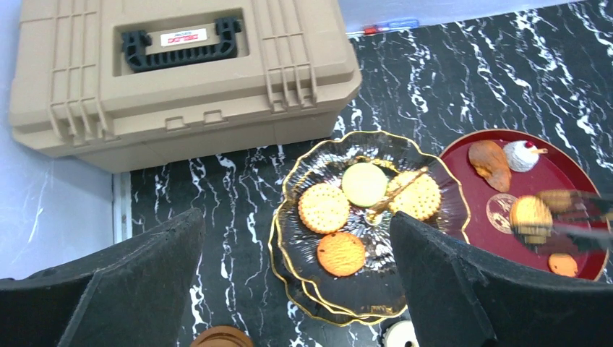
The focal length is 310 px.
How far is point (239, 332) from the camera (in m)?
0.473
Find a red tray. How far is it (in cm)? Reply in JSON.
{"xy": [488, 231], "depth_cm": 52.9}
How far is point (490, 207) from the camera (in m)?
0.542
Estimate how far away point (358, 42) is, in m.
0.659
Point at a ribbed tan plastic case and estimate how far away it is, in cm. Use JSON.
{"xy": [105, 113], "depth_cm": 37.0}
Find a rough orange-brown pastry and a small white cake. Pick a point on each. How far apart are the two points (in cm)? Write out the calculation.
Rough orange-brown pastry: pixel (486, 153), depth ≈ 55.3 cm
Small white cake: pixel (522, 153), depth ≈ 54.0 cm
Offset in the image plane ≈ 5.7 cm
Depth offset = 55.3 - 54.0 = 1.3 cm
Straight-line distance = √(offset in the image plane² + depth offset²) = √(5.7² + 1.3²) = 5.8 cm
